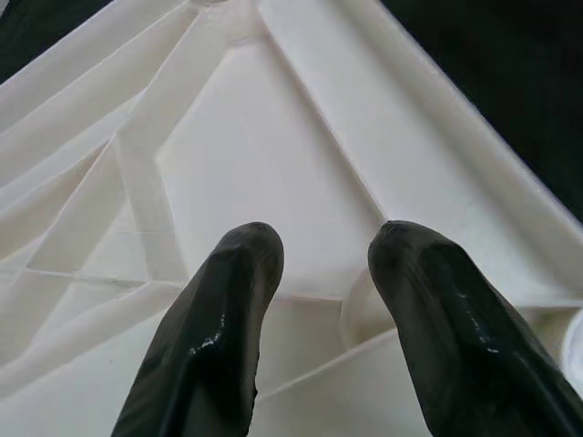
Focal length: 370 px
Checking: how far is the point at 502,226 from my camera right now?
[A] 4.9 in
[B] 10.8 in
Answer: A
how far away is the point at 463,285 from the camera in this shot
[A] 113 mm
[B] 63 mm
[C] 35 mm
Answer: B
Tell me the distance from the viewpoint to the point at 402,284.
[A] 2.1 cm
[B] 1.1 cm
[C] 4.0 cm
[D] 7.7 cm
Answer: D
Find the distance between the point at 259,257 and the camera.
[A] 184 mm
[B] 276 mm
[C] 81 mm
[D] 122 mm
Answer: C
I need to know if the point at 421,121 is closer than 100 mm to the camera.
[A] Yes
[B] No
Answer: B
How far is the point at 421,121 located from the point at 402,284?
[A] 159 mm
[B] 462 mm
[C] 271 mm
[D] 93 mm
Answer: D
